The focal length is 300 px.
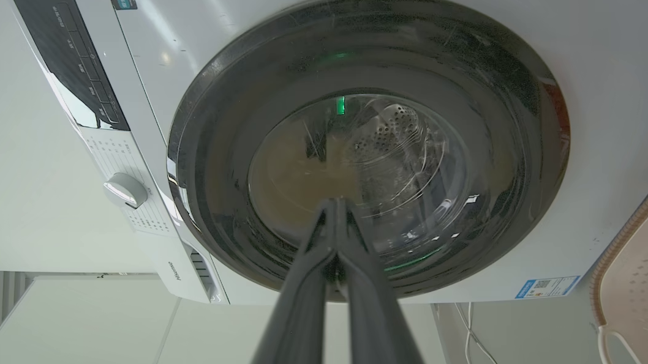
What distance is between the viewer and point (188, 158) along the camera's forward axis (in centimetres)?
34.1

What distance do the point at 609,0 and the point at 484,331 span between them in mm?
1054

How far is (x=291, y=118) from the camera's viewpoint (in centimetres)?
33.7

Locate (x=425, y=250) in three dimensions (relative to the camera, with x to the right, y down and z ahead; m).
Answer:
(0.166, 0.112, 0.486)

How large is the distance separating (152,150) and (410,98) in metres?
0.33

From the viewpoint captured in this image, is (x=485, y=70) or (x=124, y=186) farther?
(x=124, y=186)

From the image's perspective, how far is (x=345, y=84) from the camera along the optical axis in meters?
0.30

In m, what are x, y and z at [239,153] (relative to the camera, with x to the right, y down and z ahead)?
(-0.099, -0.033, 0.353)

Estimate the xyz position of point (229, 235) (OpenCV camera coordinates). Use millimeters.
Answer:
(-137, 77, 432)

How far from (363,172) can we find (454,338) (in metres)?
1.17

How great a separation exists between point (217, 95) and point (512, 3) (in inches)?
12.00

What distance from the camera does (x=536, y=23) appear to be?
30.0 cm

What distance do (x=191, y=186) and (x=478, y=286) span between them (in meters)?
0.53

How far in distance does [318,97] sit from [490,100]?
178mm

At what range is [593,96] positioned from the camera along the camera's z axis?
34.7 centimetres

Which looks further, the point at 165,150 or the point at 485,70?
the point at 165,150

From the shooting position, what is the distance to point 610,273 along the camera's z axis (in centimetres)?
39.2

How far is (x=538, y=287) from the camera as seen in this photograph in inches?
22.26

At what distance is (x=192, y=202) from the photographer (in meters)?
0.38

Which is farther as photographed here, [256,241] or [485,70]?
[256,241]

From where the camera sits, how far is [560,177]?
362mm
